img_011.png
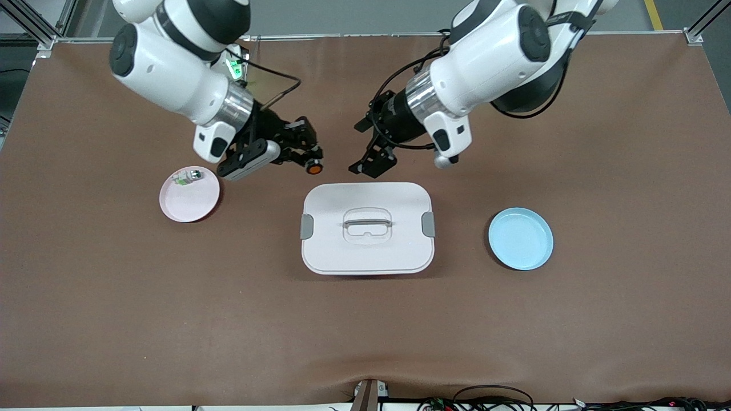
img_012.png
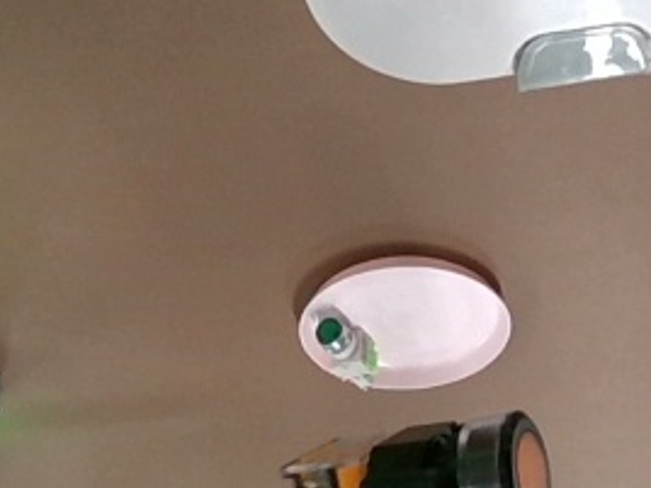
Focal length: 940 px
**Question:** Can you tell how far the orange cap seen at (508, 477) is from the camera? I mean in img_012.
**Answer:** Roughly 13.0in.

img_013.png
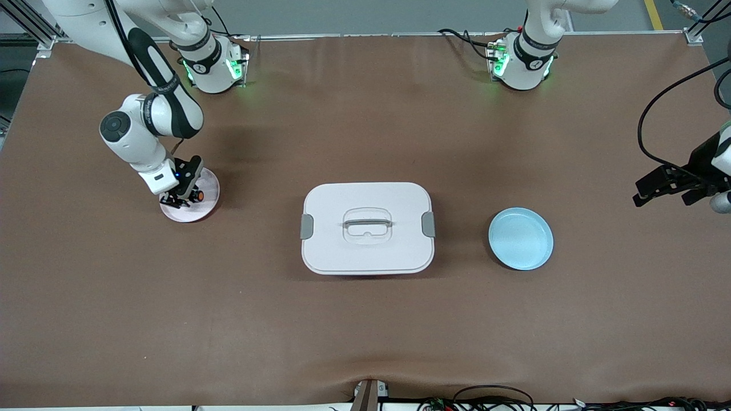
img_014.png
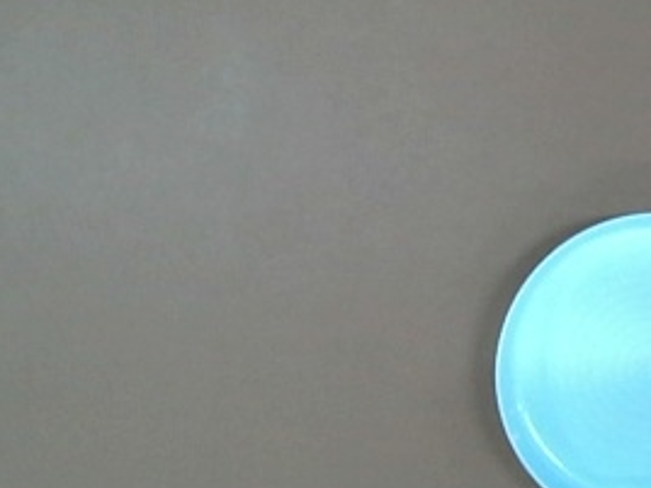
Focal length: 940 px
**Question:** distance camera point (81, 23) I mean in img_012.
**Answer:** Roughly 24.2in.

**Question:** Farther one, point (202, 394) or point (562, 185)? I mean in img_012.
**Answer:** Point (202, 394).

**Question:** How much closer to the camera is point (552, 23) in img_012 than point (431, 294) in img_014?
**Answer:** 6.0in.

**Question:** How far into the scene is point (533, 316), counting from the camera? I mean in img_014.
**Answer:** Roughly 21.3in.

